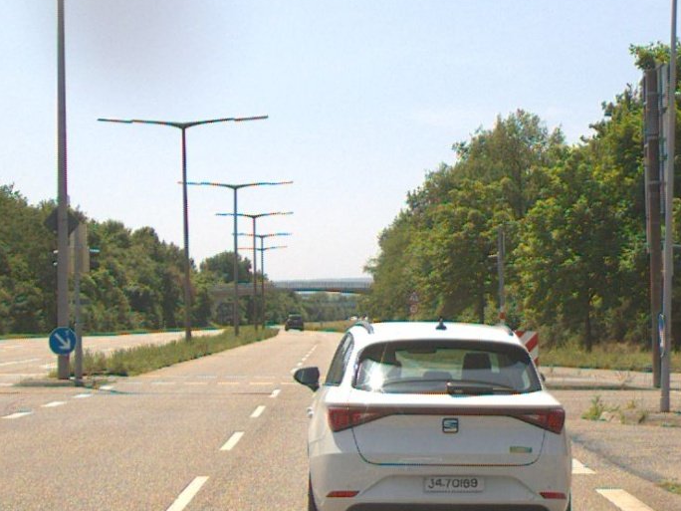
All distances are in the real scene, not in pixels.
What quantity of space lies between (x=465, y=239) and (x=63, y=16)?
1316 inches

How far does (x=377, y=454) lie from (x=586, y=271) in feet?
163

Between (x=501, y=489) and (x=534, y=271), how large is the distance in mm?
50278

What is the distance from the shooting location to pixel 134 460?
16.8 meters

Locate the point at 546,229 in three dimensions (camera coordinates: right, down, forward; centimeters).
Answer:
(762, -91, 5938)

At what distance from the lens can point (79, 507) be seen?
41.9 feet

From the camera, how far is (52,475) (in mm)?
15303

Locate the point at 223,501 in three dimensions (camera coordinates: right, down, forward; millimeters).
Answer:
(-955, 1916, 13153)

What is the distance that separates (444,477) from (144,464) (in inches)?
293

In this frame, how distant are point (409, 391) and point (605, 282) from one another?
5040cm

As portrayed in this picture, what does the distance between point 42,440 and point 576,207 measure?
41.1 metres

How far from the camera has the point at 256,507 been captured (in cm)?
1283

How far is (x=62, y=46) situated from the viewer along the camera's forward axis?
35.6 m

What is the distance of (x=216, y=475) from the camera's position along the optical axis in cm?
1523

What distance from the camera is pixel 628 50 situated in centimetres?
6069

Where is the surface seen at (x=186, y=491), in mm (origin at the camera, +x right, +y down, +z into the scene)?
(-1314, 1928, 13823)

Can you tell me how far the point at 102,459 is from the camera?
1692 centimetres

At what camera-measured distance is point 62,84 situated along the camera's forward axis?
3551 centimetres
